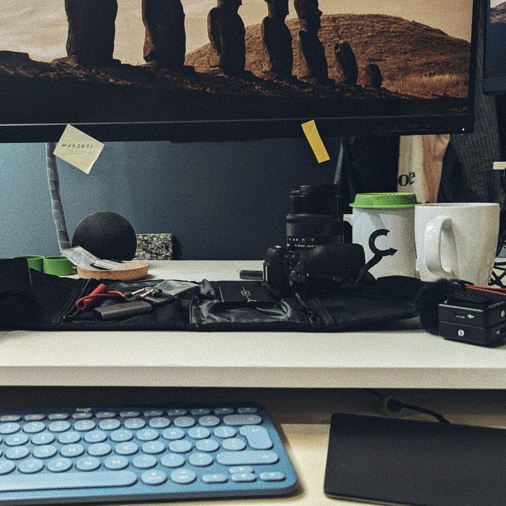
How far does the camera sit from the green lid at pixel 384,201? It's roughly 854 millimeters from the lens.
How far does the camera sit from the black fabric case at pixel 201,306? It's roughly 727 millimeters from the lens.
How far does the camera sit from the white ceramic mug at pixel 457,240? It's roughly 778 millimeters from the lens.
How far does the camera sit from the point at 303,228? It's roughly 845 millimeters from the lens.
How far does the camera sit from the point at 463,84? It's roughly 855 millimeters from the lens.
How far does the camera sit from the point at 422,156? It's roughly 1199 millimeters from the lens.
